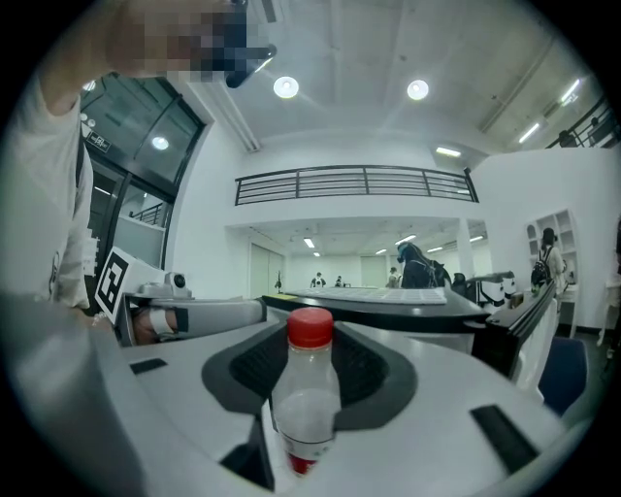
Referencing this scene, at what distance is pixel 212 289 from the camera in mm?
2673

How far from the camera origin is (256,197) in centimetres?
331.1

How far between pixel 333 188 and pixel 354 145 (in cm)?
158.7

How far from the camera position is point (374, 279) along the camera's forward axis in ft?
23.061

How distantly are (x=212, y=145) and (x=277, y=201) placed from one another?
6.658 ft

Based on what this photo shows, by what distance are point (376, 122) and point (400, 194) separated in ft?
7.267

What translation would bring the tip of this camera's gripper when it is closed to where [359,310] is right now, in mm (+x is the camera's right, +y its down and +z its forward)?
(80, 42, 109)

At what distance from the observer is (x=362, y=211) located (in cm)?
277.2

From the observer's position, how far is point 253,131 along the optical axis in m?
3.281

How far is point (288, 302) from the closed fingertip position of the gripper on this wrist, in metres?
0.209

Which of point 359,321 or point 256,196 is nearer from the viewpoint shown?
point 359,321

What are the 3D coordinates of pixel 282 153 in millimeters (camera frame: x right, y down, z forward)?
(-826, -2627, 3533)

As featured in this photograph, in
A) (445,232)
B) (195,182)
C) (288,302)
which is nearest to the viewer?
(288,302)

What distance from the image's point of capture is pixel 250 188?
336.2 cm

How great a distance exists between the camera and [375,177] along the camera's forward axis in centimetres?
306.7

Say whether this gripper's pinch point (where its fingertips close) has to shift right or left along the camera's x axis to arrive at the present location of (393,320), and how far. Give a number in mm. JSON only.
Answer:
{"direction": "right", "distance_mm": 117}

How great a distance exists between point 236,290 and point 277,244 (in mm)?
3195

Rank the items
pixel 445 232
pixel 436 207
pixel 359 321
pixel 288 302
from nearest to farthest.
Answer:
pixel 359 321 → pixel 288 302 → pixel 436 207 → pixel 445 232

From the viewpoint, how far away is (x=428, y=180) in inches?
115.11

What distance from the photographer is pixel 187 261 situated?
6.904 ft

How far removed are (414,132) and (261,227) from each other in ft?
17.802

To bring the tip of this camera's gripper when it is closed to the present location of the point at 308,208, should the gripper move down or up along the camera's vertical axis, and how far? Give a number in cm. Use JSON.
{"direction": "up", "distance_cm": 90.3}

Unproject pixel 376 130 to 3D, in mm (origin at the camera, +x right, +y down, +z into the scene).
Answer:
(1781, -3326, 3206)

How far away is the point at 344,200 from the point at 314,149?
72.54 inches

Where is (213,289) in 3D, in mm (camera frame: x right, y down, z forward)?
(-2125, 859, 2725)

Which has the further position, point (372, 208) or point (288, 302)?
point (372, 208)
